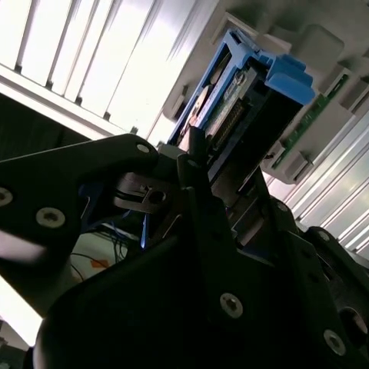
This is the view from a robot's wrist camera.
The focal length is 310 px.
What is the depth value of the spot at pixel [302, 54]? Approx. 8.4 in
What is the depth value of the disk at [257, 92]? Approx. 4.9 in
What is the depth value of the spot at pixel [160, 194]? Approx. 4.4 in
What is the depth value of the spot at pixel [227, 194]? Approx. 5.5 in
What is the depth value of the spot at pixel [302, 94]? Approx. 4.6 in
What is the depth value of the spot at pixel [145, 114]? Approx. 15.5 in
